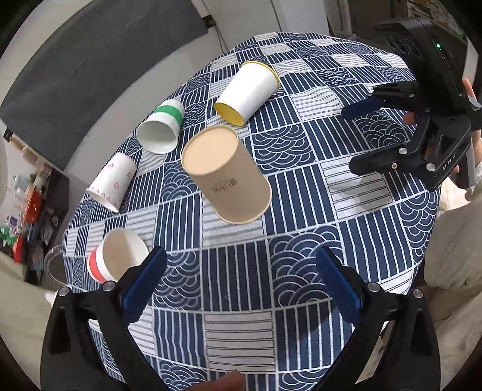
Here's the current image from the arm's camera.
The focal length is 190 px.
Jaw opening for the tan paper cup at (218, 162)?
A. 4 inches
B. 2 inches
B
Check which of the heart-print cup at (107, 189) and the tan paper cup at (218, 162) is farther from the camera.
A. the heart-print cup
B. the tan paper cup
A
